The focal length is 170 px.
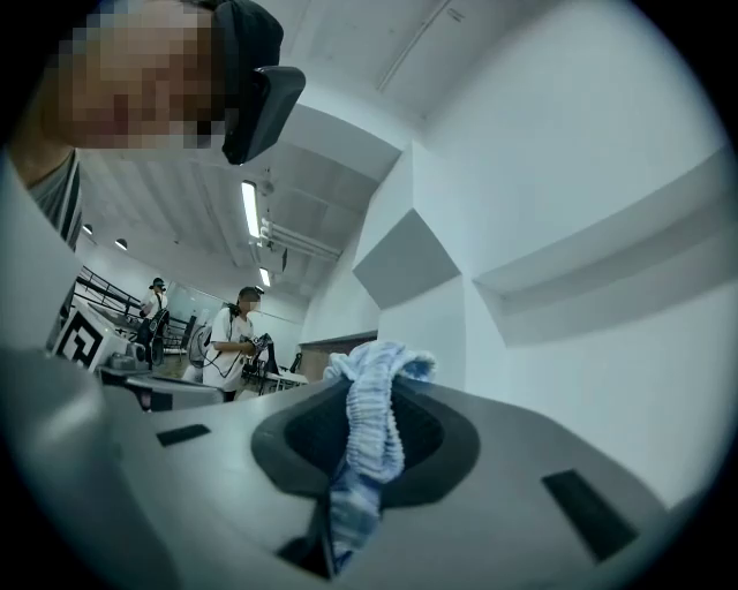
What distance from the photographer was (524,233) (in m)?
0.264

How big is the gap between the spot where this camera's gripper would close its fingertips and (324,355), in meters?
2.201

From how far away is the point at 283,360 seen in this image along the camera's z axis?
5.038 m

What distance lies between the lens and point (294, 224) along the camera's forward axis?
2662 millimetres

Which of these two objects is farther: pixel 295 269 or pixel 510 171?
pixel 295 269

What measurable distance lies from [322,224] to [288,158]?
3.418 feet

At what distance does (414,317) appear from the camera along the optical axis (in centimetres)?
48.0

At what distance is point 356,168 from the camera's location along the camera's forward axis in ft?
2.549

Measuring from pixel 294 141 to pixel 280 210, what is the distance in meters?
2.093

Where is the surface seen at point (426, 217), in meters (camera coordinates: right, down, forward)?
(0.136, -0.178, 0.382)

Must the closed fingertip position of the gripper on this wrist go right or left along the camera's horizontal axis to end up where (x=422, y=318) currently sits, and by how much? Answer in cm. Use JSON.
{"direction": "right", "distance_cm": 15.0}

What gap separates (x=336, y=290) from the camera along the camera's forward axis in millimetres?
1999

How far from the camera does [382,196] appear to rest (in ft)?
2.225

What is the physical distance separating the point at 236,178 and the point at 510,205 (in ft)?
10.356

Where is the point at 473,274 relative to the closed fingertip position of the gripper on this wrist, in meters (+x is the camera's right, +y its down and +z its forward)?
(0.249, -0.094, 0.259)

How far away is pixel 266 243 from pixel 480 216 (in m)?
3.122

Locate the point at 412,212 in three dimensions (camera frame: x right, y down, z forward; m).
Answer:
(0.103, -0.189, 0.384)

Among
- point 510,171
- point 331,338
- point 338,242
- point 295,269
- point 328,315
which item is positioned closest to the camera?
point 510,171

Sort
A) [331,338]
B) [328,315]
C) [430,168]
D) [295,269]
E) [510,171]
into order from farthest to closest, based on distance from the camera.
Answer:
[295,269] → [328,315] → [331,338] → [430,168] → [510,171]

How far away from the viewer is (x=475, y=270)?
0.362 meters

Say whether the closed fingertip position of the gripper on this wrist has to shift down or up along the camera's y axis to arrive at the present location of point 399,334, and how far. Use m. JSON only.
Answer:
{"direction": "down", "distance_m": 0.076}

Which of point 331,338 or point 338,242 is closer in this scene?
point 331,338

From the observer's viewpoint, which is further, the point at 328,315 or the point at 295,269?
the point at 295,269

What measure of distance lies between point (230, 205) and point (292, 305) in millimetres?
3598

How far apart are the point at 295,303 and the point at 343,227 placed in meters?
3.886

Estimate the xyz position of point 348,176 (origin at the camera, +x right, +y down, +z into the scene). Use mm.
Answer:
(-221, -1310, 1757)

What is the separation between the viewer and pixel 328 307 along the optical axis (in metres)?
2.154
